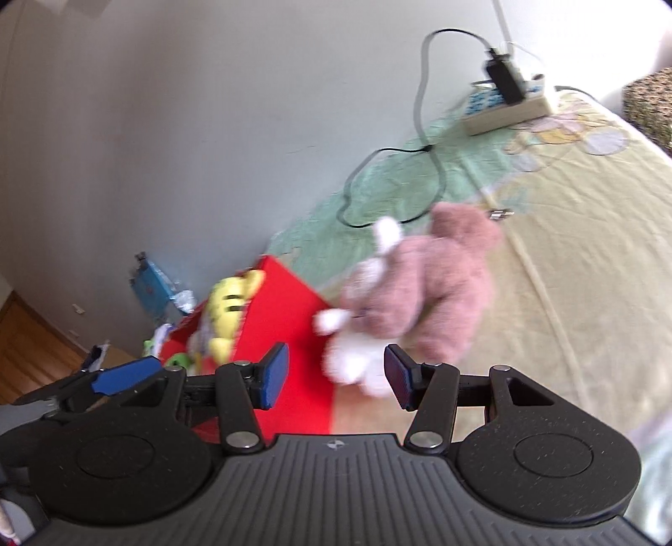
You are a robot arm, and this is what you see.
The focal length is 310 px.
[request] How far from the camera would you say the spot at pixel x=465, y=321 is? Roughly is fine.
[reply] About 21 centimeters.
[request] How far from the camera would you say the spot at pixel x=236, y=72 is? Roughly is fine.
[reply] About 53 centimeters.
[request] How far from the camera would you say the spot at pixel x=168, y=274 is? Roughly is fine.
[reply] About 100 centimeters.
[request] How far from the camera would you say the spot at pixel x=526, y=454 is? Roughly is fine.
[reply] About 5 centimeters.
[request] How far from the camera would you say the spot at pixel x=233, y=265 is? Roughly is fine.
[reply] About 93 centimeters.
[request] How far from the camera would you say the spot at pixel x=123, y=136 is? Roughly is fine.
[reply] About 64 centimeters.
